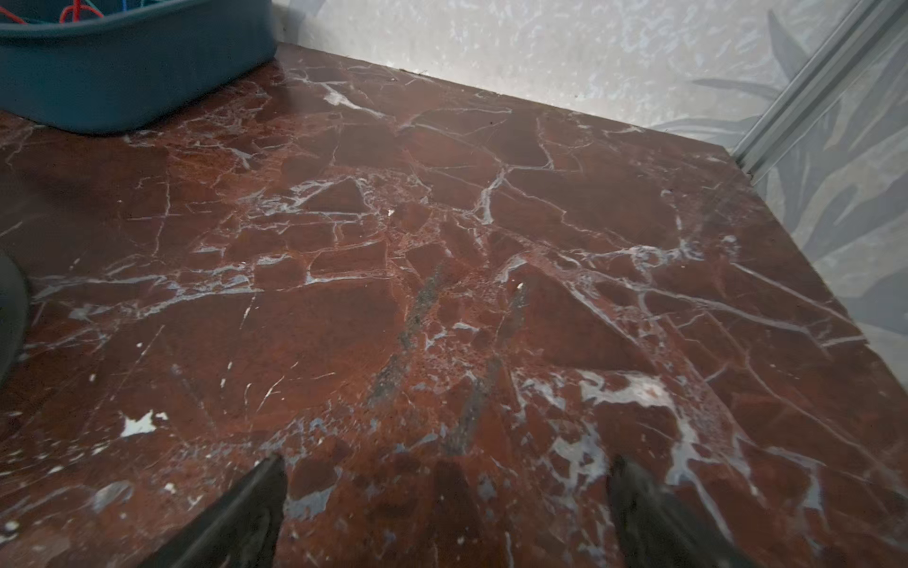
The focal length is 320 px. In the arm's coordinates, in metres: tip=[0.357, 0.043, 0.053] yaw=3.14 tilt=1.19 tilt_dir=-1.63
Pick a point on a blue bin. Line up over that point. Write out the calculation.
Blue bin: pixel (96, 75)
Where the gripper would land: (423, 500)
Gap right in the picture ≈ -0.219 m
Gap up in the picture ≈ 0.206 m
Picture right, in the arm's axes = (cos(yaw), sin(yaw)) = (cos(3.14), sin(3.14)) = (-1.000, 0.002)
Picture up, in the arm's axes = (-sin(yaw), cos(yaw)) = (-0.002, -1.000)
Move = gap right × picture right + gap up × picture up = -0.219 × (-1.000, 0.002) + 0.206 × (-0.002, -1.000) = (0.219, -0.206) m
Goal = tip + move = (0.357, 0.043) + (0.219, -0.206) = (0.576, -0.163) m
Length of the move = √(0.219² + (-0.206)²) = 0.301 m
Lined up already (within 0.02 m)? 0.301 ≥ 0.02, so no
